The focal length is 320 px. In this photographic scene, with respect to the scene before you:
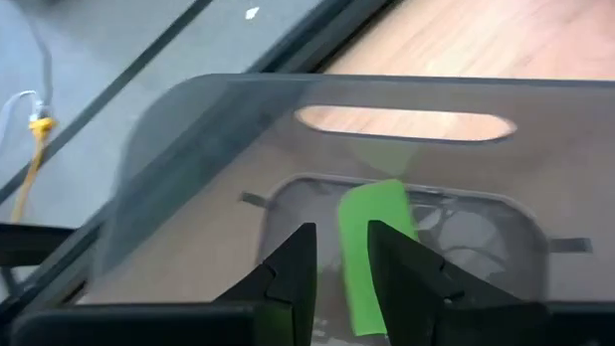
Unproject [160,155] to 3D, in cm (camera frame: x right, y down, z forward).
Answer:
(-7.2, -0.8, 15.7)

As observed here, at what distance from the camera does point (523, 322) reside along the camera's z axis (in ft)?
0.124

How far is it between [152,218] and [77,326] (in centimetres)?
14.4

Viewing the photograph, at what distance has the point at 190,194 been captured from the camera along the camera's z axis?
170mm

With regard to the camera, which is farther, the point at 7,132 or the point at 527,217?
the point at 7,132

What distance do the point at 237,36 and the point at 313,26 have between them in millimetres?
1017

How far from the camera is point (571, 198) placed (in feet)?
0.409

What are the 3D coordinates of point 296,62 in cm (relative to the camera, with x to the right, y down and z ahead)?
(-0.6, -5.3, 15.5)

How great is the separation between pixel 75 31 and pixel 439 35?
1645mm

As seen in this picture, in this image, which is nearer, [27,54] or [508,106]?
[508,106]

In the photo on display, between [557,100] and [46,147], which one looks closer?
[557,100]

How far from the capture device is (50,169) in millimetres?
1184

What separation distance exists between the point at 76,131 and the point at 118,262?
4.294ft

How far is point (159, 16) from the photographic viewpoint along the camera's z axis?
121.2 centimetres

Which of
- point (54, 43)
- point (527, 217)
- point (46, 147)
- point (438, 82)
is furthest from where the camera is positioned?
point (54, 43)

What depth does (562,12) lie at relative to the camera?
142 millimetres

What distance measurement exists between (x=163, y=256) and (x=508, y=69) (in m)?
0.189

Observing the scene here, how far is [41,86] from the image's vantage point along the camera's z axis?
1.307 metres

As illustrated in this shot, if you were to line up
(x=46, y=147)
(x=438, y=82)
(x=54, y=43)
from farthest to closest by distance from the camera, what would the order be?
(x=54, y=43)
(x=46, y=147)
(x=438, y=82)

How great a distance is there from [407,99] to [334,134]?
38 millimetres

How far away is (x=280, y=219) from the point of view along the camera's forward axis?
0.155 m

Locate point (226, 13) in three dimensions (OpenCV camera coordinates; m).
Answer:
(-0.279, -0.548, 1.107)

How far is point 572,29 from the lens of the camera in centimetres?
14.0
